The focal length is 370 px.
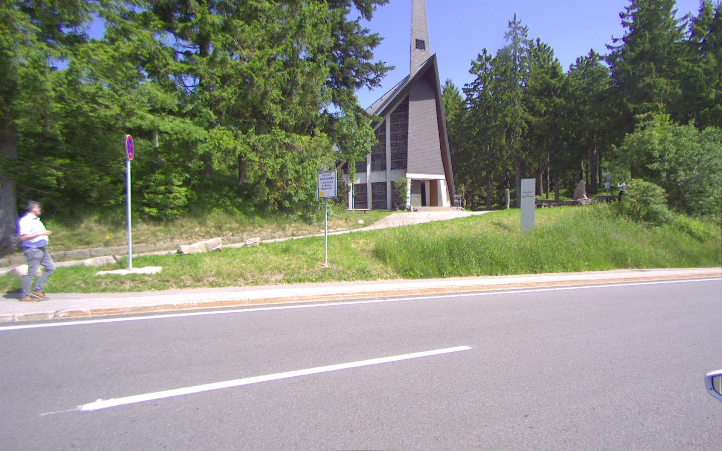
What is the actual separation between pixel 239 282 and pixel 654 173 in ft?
89.9

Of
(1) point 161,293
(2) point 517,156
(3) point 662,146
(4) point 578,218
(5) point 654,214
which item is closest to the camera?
(1) point 161,293

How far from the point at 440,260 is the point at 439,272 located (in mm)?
423

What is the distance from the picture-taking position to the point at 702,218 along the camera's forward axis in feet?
77.0

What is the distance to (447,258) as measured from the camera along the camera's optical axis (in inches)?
501

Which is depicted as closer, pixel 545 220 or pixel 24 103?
pixel 24 103

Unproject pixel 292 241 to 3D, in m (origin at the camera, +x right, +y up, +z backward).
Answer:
(-2.33, -0.43, -12.11)

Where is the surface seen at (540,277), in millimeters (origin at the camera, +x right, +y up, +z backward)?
(5190, -1403, -10876)

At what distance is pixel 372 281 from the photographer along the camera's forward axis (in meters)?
9.56

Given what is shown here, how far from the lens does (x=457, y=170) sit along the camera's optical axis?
53.1 meters

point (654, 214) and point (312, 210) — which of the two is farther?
point (654, 214)

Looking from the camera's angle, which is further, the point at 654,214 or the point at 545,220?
the point at 654,214

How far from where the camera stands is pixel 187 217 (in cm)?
1486

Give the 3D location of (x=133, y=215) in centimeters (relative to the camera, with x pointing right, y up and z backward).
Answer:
(-894, 49, -1436)

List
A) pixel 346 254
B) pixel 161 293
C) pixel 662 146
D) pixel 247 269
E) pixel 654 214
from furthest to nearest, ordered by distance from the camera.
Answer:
1. pixel 662 146
2. pixel 654 214
3. pixel 346 254
4. pixel 247 269
5. pixel 161 293

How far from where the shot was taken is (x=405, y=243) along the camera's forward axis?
12.8 m

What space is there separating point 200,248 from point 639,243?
64.2 feet

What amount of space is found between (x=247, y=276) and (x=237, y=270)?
1.01 ft

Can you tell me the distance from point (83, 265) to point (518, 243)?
13.9m

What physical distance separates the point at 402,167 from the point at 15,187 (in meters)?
27.0

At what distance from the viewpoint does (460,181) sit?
2180 inches

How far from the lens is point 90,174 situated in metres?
13.2

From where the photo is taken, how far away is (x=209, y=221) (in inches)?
605
